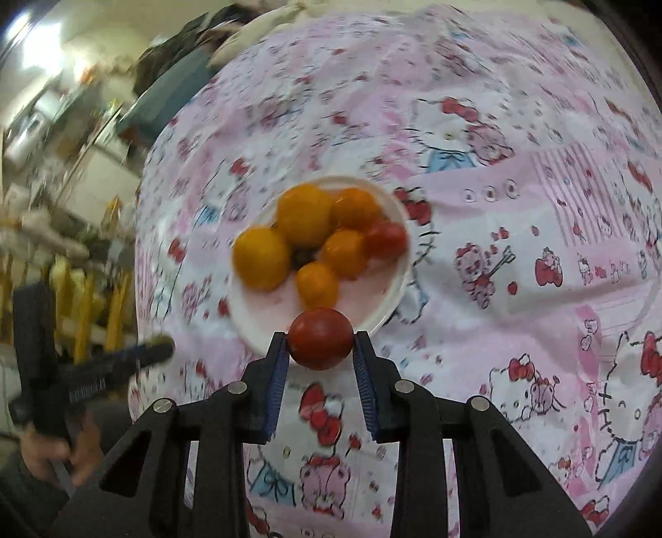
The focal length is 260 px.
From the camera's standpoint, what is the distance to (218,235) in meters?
0.322

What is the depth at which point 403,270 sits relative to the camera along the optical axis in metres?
0.192

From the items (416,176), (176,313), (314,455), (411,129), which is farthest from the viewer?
(176,313)

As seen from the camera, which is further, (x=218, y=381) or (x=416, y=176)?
(x=218, y=381)

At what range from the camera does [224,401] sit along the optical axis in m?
0.071

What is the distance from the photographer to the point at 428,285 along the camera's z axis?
0.196 m

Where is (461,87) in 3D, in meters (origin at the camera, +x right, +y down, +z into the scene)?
(0.186, -0.248, 0.230)

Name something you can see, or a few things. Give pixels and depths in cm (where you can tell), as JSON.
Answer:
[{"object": "room shelves", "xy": [53, 174]}, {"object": "red tomato", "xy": [320, 337], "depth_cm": 11.0}]

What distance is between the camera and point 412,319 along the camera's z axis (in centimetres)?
19.3

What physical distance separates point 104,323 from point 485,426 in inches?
79.00

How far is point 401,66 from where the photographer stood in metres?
0.275

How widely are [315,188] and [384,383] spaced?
202mm

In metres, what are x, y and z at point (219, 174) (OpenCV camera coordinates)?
(-0.168, -0.166, 0.375)

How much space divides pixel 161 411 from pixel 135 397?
0.366 m

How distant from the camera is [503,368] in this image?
0.489 ft

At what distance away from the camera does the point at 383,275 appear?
0.216m

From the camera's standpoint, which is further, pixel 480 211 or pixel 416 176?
pixel 416 176

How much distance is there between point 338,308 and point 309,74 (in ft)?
1.343
